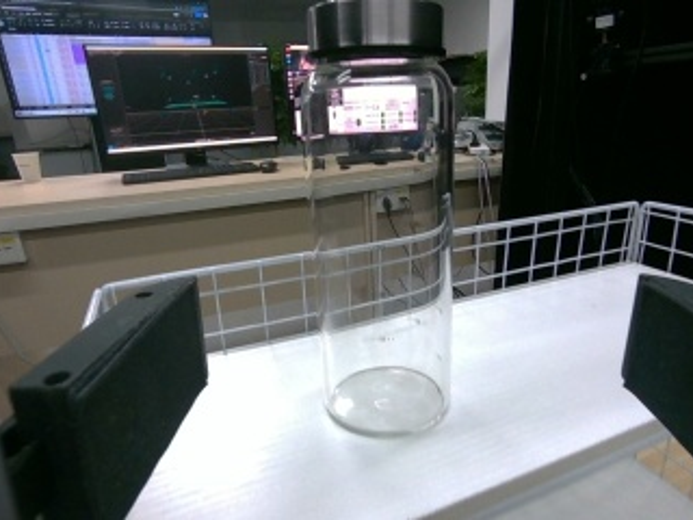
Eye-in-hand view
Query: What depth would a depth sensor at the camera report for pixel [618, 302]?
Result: 0.32m
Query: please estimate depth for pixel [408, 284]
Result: 0.18m
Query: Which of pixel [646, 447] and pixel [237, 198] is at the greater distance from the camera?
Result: pixel [237, 198]
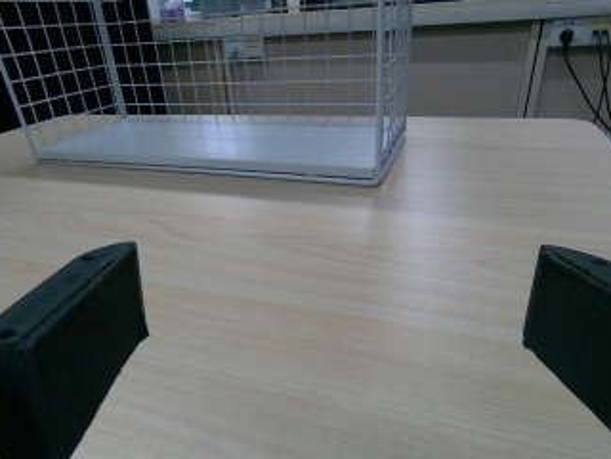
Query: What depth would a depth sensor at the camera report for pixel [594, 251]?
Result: 0.24m
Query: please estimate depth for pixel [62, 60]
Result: 1.02m
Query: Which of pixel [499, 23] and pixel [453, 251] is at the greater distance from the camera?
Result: pixel [499, 23]
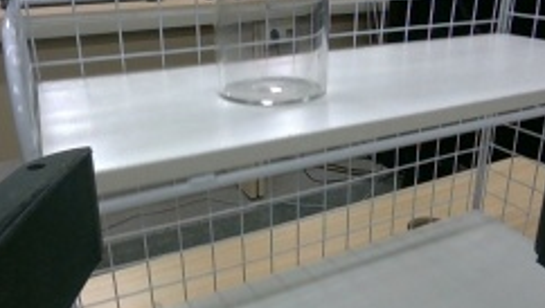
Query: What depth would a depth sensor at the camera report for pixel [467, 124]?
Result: 0.25m
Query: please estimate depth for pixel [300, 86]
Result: 0.24m
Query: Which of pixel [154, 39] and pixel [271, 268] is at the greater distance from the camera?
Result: pixel [154, 39]
